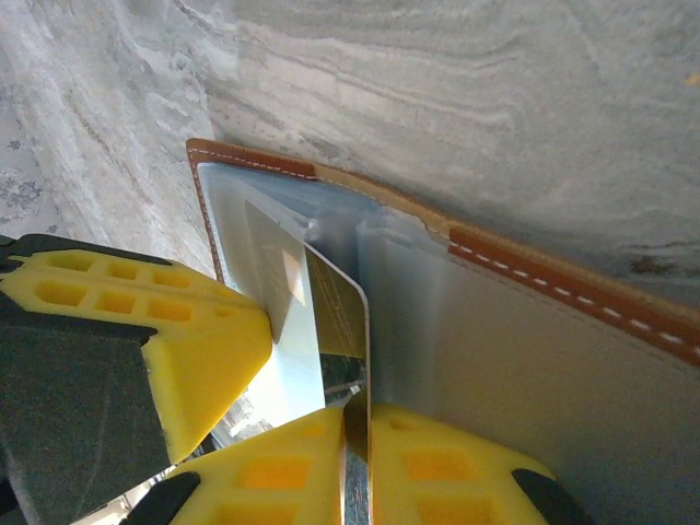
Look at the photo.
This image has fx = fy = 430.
Is the spot at <353, 23> further away from the camera than the spot at <254, 90>? Yes or no?
no
Is the spot at <403, 114> further away from the camera than the spot at <139, 455>? Yes or no?
no
Is the spot at <553, 470> further away from the camera than the spot at <281, 136>? Yes or no?
no
Find the real distance, not the image one, between the spot at <403, 114> and the spot at <139, 455>. Answer in a sentence.
The spot at <403, 114> and the spot at <139, 455> sit about 9.5 cm from each other.
Can you tell how far the spot at <325, 252> is from the camera? Answer in a sentence.
The camera is separated from the spot at <325, 252> by 8.6 cm.
Can you estimate how far the spot at <281, 136> is from the spot at <325, 252>? Answer in a sentence.
The vector from the spot at <325, 252> to the spot at <281, 136> has a length of 3.7 cm.
how far away is the spot at <353, 23> from the spot at <254, 90>
Answer in a sentence.
The straight-line distance between the spot at <254, 90> and the spot at <353, 23> is 4.0 cm.
